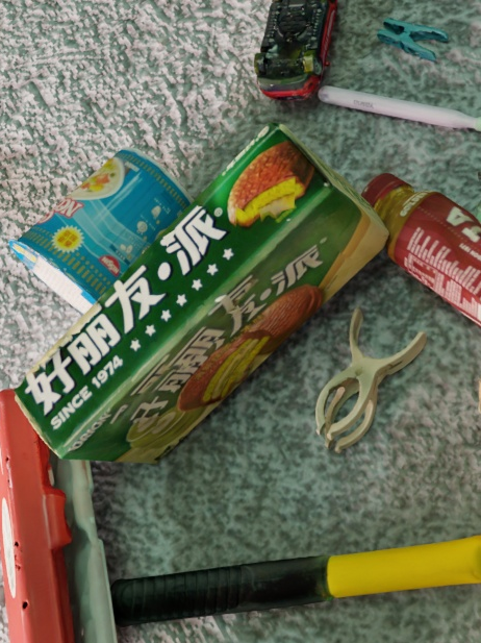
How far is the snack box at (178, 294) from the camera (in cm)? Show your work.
Endpoints: (54, 453), (336, 173)
Physical size ≈ 25.6 cm
Size in the image = √((336 − 54)² + (453 − 173)²) = 397 px
Focal length ≈ 960 px
Depth = focal length × physical size ÷ size in the image = 960 × 25.6 ÷ 397 = 61.9 cm
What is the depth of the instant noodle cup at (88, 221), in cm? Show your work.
Endpoints: (42, 282), (159, 165)
Physical size ≈ 12.1 cm
Size in the image = √((159 − 42)² + (282 − 165)²) = 165 px
Depth = focal length × physical size ÷ size in the image = 960 × 12.1 ÷ 165 = 70.4 cm
